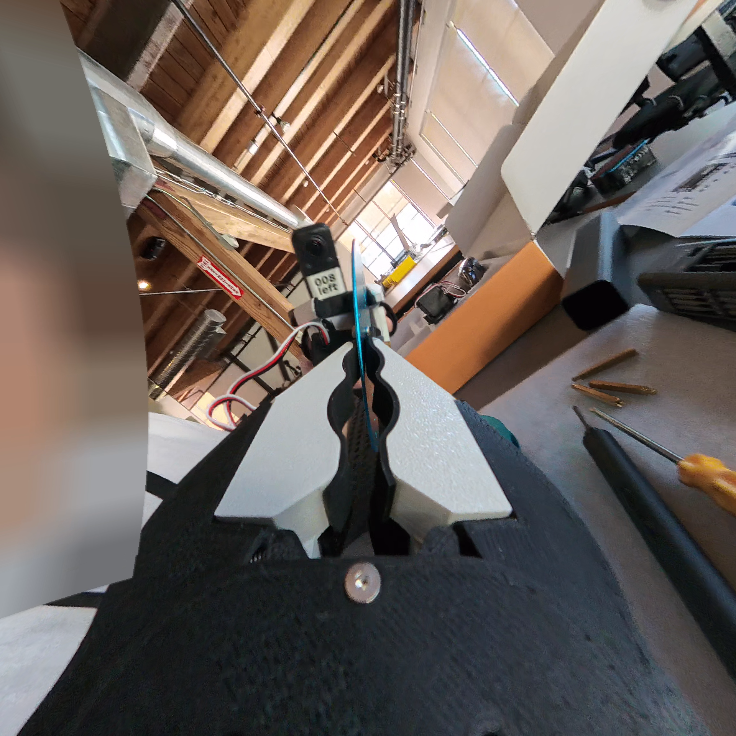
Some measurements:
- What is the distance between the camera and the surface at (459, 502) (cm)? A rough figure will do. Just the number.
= 7
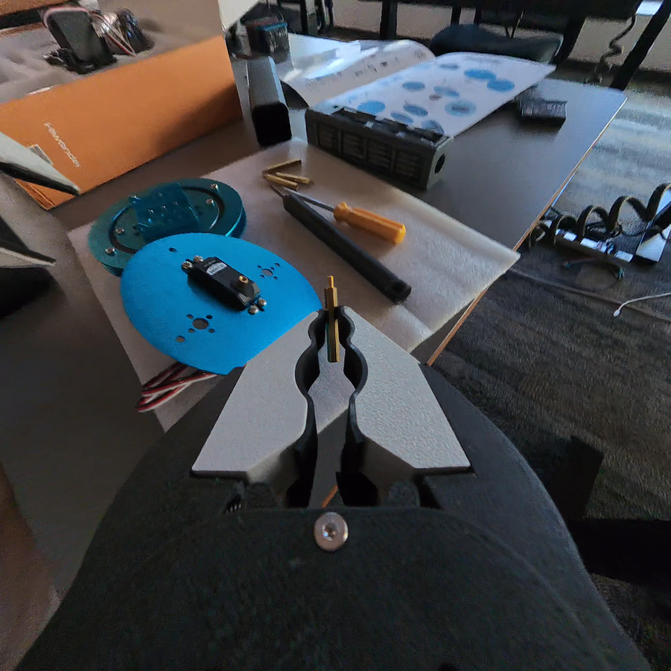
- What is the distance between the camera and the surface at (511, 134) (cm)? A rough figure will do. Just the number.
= 35
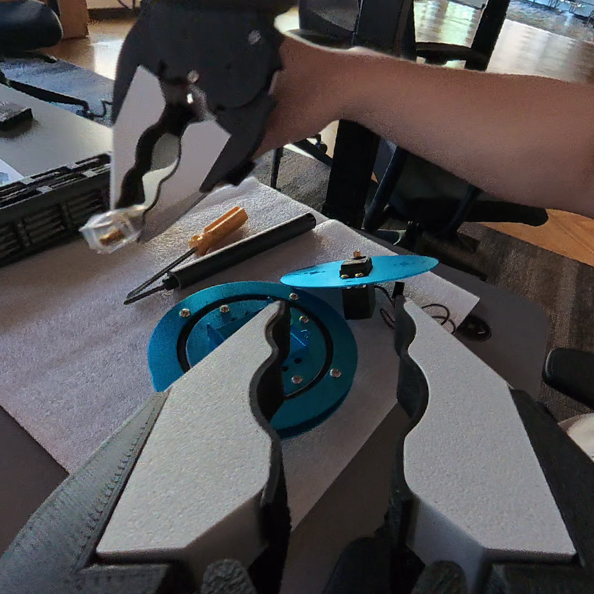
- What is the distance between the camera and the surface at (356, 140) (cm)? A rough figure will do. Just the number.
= 80
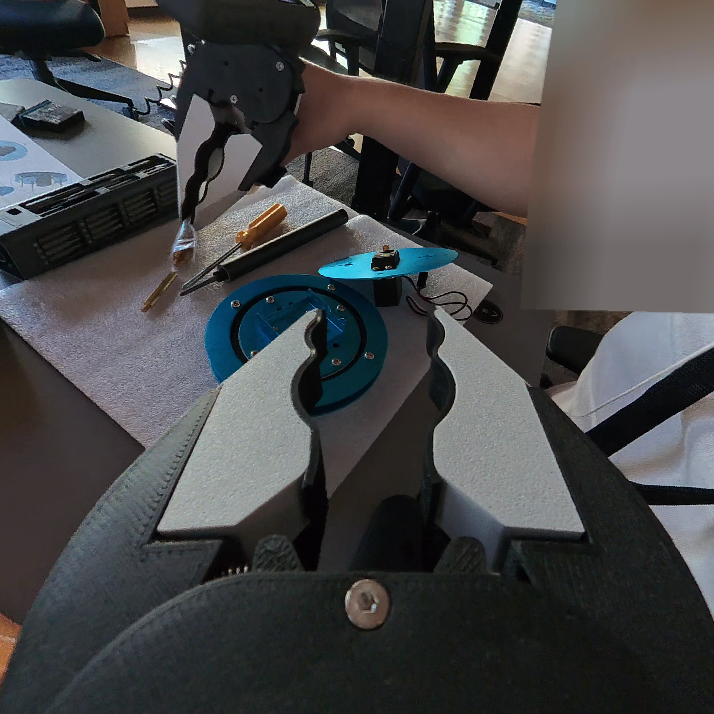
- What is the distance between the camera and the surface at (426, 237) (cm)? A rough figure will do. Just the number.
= 136
